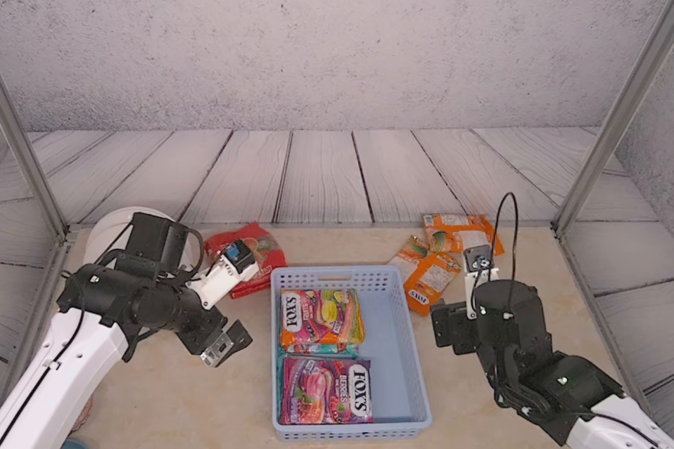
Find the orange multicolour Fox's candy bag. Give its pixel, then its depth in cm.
(312, 320), 101.7 cm
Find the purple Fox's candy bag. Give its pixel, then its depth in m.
(314, 391), 0.883 m
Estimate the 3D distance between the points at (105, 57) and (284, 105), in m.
0.338
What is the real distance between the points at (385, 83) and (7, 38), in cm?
68.2
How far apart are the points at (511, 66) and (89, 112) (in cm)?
80.5
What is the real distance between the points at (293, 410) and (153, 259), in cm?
40.7
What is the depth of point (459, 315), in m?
0.696
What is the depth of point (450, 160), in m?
1.138
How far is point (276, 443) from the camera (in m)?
0.903
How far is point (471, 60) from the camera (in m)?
0.968
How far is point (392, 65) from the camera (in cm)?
97.1
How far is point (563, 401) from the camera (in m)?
0.523
